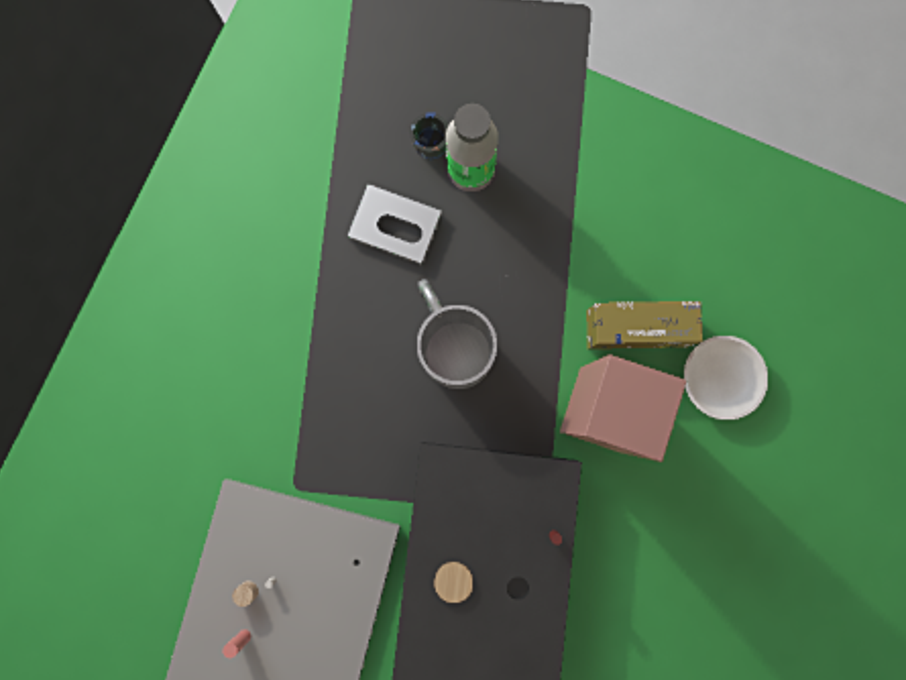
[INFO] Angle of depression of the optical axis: 84°
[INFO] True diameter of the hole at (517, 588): 2.0 cm
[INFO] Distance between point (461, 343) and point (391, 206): 14.8 cm
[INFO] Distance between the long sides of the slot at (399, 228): 2.0 cm
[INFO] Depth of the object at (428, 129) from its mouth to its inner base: 2.8 cm
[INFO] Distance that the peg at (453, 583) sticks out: 0.7 cm
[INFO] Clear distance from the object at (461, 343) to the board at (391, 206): 3.6 cm
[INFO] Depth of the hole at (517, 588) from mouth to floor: 0.9 cm
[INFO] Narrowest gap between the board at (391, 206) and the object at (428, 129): 4.6 cm
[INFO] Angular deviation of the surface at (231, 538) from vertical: 90°
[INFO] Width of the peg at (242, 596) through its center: 1.8 cm
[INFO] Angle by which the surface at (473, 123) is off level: 1°
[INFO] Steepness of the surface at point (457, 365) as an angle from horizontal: 0°
